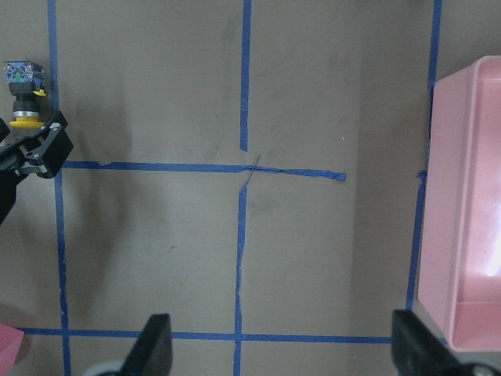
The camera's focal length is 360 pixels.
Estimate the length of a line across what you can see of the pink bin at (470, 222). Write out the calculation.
Physical span ≈ 30.8 cm
Edges: (459, 71), (459, 350)
Span in the image = 350 - 71 = 279 px
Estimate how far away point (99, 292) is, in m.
0.501
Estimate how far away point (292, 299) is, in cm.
50.2
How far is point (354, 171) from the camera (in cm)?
47.5
